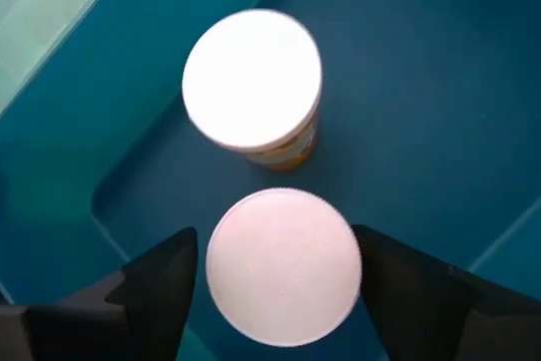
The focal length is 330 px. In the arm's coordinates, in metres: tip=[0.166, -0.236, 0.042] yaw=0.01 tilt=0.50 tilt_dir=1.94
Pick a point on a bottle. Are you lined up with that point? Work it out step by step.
Bottle: at (284, 263)
Where the gripper would land: (271, 240)
Offset right in the picture ≈ 0.005 m
Offset up in the picture ≈ -0.006 m
Picture right, in the arm's axes = (cos(yaw), sin(yaw)) = (cos(0.01), sin(0.01)) = (1.000, 0.010)
Picture up, in the arm's axes = (-sin(yaw), cos(yaw)) = (-0.010, 1.000)
Move = offset right × picture right + offset up × picture up = 0.005 × (1.000, 0.010) + (-0.006) × (-0.010, 1.000) = (0.005, -0.006) m
Goal = tip + move = (0.166, -0.236) + (0.005, -0.006) = (0.171, -0.242) m
Distance to move = √(0.005² + (-0.006)²) = 0.008 m
Lined up (within 0.02 m)? 0.008 < 0.02, so yes
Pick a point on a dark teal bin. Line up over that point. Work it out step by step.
Dark teal bin: at (439, 119)
Where the gripper would land: (271, 240)
Offset right in the picture ≈ 0.077 m
Offset up in the picture ≈ 0.054 m
Picture right, in the arm's axes = (cos(yaw), sin(yaw)) = (cos(0.01), sin(0.01)) = (1.000, 0.010)
Picture up, in the arm's axes = (-sin(yaw), cos(yaw)) = (-0.010, 1.000)
Move = offset right × picture right + offset up × picture up = 0.077 × (1.000, 0.010) + 0.054 × (-0.010, 1.000) = (0.076, 0.055) m
Goal = tip + move = (0.166, -0.236) + (0.076, 0.055) = (0.242, -0.181) m
Distance to move = √(0.076² + 0.055²) = 0.094 m
Already lined up (within 0.02 m)? 0.094 ≥ 0.02, so no
